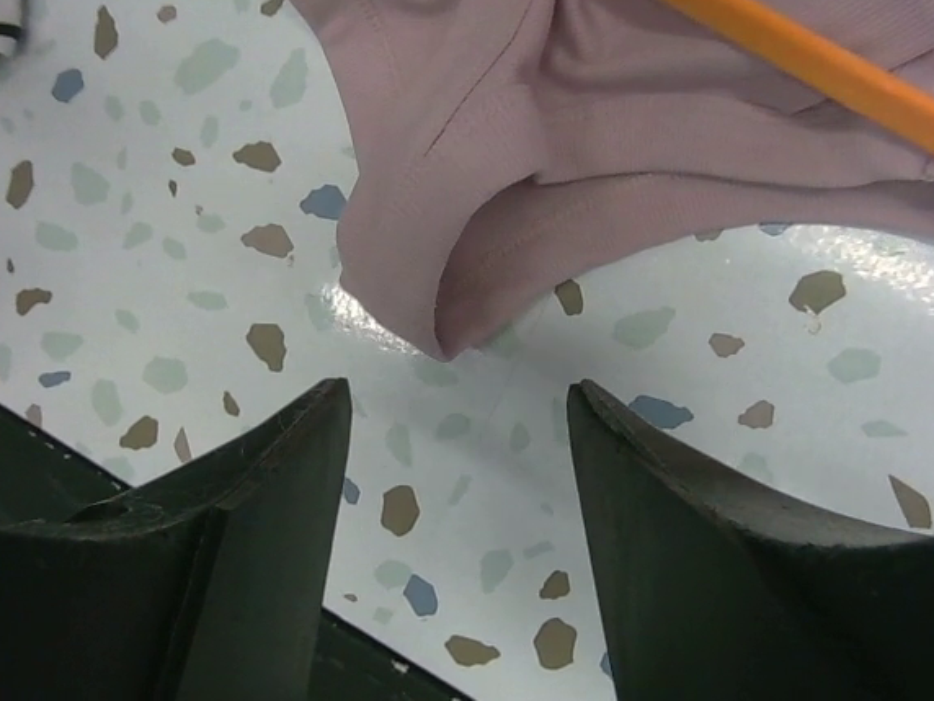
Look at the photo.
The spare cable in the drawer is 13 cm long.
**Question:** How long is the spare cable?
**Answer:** The spare cable is 13 cm long.

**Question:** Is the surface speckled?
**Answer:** Yes, it is.

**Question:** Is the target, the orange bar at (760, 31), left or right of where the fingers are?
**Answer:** right

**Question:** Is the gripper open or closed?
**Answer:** It is open.

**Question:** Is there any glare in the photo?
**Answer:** Yes, light reflects off the shiny surface near the fabric.

